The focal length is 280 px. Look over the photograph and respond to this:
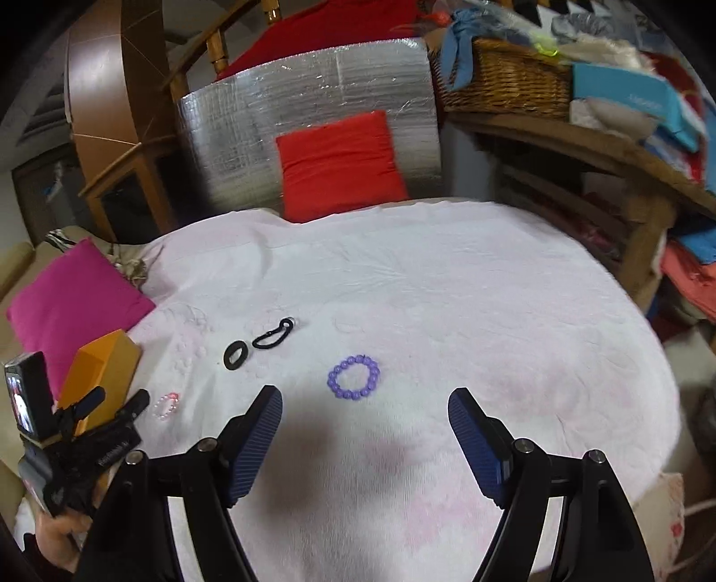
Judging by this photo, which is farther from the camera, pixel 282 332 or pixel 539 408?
pixel 282 332

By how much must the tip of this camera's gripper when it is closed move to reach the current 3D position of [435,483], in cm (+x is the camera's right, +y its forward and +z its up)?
(6.2, 6.9, -10.7)

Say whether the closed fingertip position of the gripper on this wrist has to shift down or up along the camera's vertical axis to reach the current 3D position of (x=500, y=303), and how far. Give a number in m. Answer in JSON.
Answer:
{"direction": "up", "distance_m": 0.052}

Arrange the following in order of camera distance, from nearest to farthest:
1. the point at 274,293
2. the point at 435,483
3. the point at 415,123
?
the point at 435,483 < the point at 274,293 < the point at 415,123

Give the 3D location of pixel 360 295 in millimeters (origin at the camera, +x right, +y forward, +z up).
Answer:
(-3, 396, 29)

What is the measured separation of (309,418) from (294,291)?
0.23m

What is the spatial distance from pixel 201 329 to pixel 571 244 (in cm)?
72.6

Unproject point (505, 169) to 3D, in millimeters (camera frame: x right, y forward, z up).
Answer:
(578, 887, 585)

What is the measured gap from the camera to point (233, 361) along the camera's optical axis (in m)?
0.35

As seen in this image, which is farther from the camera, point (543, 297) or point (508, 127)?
point (508, 127)

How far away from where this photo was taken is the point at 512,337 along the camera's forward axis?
296 millimetres

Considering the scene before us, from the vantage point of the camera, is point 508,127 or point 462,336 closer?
point 462,336

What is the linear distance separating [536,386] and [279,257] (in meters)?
0.52

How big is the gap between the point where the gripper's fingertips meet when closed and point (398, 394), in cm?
15.2

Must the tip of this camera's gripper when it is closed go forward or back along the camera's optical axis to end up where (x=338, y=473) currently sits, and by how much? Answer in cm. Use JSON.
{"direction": "forward", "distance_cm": 9.0}

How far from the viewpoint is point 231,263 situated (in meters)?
0.59

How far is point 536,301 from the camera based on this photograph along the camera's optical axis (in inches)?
13.10

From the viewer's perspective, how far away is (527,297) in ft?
1.12

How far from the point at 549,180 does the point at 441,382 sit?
89.3 centimetres

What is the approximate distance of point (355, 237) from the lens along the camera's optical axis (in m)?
0.57

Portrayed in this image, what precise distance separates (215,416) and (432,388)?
256 mm

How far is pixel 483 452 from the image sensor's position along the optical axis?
74mm

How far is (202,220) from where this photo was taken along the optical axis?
0.72 m

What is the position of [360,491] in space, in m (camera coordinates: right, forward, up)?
(-0.001, 0.205, -0.153)

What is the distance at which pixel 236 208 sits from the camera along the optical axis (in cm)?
103.2

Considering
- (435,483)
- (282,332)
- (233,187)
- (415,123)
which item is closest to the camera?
(435,483)

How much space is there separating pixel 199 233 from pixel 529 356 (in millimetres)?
815
